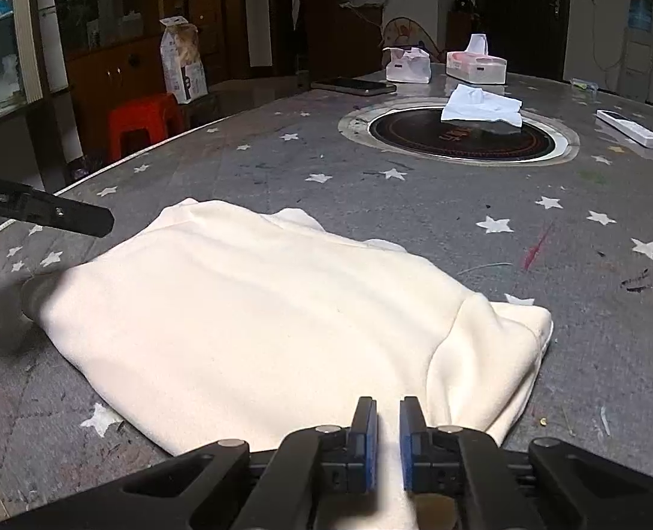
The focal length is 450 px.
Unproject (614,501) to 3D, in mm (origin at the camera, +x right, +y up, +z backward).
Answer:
(46, -38, -53)

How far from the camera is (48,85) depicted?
57.38 inches

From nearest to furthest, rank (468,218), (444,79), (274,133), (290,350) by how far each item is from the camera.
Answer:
(290,350) → (468,218) → (274,133) → (444,79)

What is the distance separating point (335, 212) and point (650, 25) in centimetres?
482.9

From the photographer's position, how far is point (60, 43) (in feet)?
5.219

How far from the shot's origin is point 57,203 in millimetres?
226

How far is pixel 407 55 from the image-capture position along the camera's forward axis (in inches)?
31.34

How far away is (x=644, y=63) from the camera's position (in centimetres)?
330.3

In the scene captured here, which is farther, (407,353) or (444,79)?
(444,79)

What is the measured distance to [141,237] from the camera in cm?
27.0

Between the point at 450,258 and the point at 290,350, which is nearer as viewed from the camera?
the point at 290,350

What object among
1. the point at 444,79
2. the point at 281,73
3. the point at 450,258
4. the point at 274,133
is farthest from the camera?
the point at 281,73

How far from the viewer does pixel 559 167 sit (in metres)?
0.419

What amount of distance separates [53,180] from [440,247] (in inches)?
79.55

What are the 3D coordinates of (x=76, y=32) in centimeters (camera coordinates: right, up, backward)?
(-132.1, 121.2, -180.6)

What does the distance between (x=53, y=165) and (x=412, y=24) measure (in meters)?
3.459

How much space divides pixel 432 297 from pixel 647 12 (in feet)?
16.211

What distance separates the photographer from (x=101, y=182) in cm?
47.6

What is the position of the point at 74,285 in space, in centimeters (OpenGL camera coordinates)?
(-15.0, -0.9, -23.4)

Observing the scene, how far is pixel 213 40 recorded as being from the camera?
440.0cm

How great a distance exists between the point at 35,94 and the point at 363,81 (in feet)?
4.691

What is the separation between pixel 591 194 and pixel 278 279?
12.35 inches
